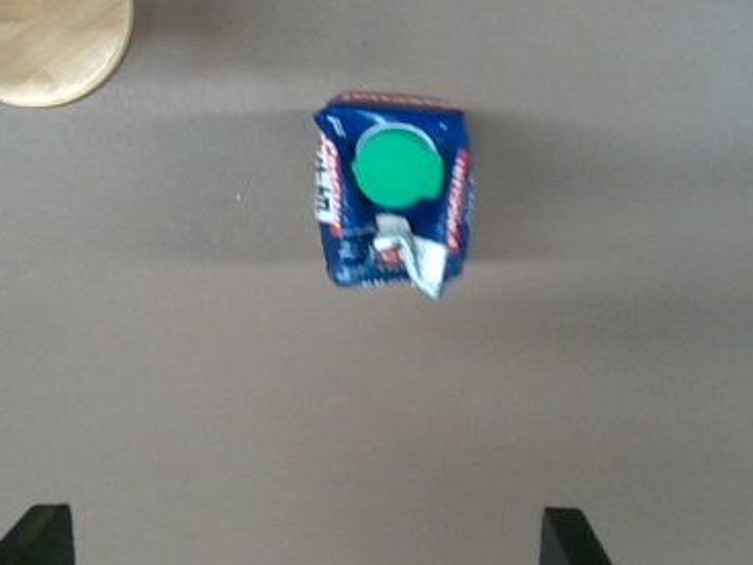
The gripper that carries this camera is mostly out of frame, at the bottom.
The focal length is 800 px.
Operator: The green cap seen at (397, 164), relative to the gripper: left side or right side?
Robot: Right.
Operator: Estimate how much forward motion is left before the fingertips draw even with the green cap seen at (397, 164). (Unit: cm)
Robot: 15.8 cm.
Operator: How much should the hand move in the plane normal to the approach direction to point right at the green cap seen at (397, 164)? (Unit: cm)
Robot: Right by 2.6 cm; up by 8.4 cm.
